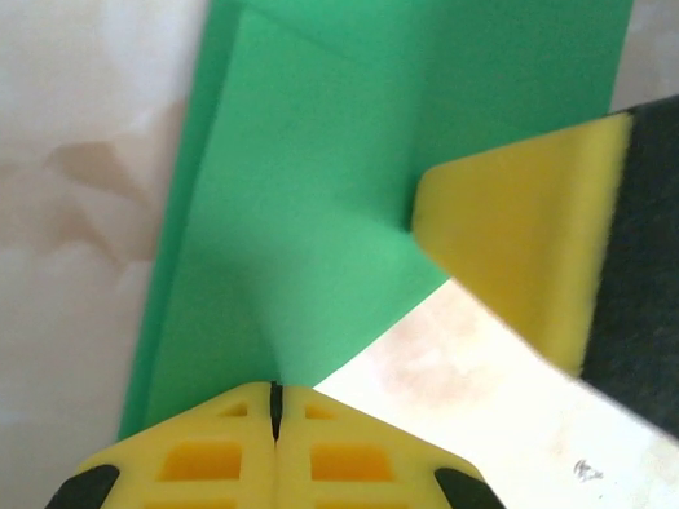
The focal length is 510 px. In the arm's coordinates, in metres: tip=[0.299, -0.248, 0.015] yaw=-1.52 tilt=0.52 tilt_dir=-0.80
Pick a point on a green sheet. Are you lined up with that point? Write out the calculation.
Green sheet: at (379, 48)
Spot straight below the gripper: (270, 407)
Offset right in the image ≈ 0.020 m
Offset up in the image ≈ 0.067 m
Image right, in the arm's axes = (cos(yaw), sin(yaw)) = (cos(-1.52), sin(-1.52)) = (0.051, -0.999)
Image up, in the arm's axes = (-sin(yaw), cos(yaw)) = (0.999, 0.051)
Move = offset right × image right + offset up × image up = 0.020 × (0.051, -0.999) + 0.067 × (0.999, 0.051) = (0.068, -0.017) m
Target = tip + move = (0.299, -0.248) + (0.068, -0.017) = (0.367, -0.265) m
Length of the move = √(0.068² + (-0.017)²) = 0.070 m
Lined up (within 0.02 m)? 0.070 ≥ 0.02, so no
